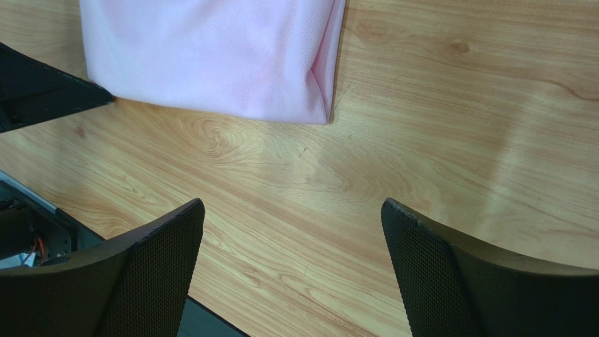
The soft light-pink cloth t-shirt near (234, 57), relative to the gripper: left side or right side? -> Pretty sure it's left.
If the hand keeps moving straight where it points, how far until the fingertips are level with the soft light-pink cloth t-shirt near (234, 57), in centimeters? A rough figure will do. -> 12 cm or so.
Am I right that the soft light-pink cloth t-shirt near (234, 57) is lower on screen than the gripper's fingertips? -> No.
